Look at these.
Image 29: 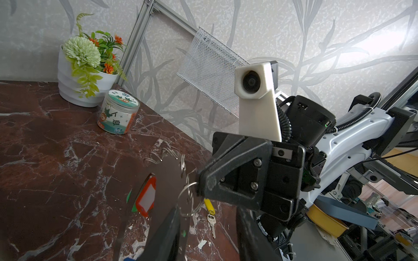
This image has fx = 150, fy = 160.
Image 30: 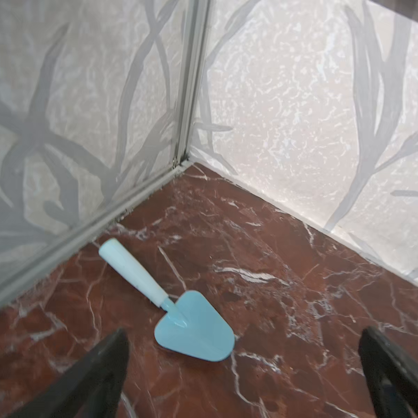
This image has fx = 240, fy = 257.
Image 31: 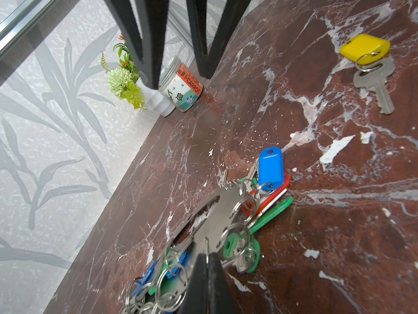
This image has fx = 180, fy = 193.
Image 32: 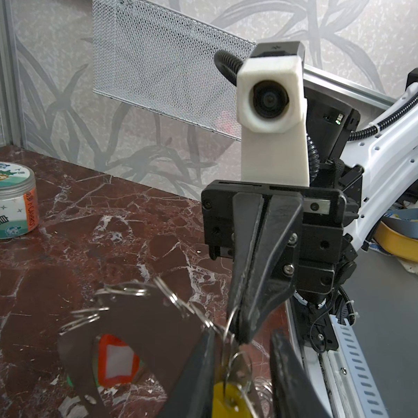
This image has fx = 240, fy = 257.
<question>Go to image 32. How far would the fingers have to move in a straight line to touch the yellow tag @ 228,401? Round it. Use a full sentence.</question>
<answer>The straight-line distance between the gripper tips and the yellow tag @ 228,401 is 1 in.</answer>
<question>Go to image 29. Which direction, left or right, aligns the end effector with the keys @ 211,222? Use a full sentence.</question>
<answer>The lateral correction needed for the keys @ 211,222 is to the right.</answer>
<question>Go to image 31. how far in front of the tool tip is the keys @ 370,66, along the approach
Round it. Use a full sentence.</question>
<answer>The approach depth from the fingertips to the keys @ 370,66 is about 4 in.</answer>
